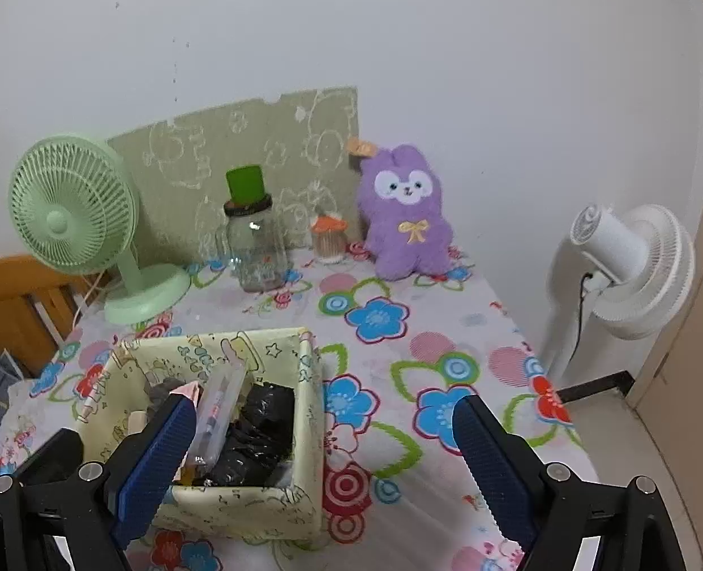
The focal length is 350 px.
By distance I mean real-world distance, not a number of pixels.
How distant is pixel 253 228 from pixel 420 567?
44.6 cm

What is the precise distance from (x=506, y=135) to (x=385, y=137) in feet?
0.779

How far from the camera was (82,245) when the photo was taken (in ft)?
1.189

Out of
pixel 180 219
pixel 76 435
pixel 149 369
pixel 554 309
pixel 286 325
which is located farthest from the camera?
pixel 554 309

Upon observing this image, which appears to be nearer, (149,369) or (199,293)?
(149,369)

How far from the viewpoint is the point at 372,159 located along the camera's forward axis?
54.2 cm

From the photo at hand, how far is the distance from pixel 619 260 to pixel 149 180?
0.888 metres

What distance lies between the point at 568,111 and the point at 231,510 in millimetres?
806

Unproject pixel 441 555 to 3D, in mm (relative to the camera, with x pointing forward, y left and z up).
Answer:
(199, -74, -202)

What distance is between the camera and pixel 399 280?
522 mm

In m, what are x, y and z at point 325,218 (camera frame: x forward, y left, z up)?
(0.543, 0.040, 0.106)

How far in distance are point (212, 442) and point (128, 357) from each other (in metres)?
0.139

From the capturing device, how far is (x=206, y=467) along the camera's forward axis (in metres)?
0.208

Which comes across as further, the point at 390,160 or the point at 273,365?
the point at 390,160

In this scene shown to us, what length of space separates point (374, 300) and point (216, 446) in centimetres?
31.0

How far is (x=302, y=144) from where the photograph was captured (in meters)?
0.553

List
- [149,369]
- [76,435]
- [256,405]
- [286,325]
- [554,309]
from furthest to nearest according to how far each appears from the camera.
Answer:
[554,309] → [286,325] → [149,369] → [256,405] → [76,435]

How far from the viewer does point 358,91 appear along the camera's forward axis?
0.514 metres

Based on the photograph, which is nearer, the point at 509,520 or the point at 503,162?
the point at 509,520

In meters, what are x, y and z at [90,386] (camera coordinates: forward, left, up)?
(0.363, 0.355, -0.135)

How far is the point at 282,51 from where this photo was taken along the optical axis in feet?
1.519

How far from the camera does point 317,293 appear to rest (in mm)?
509

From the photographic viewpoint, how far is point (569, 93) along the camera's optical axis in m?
0.522
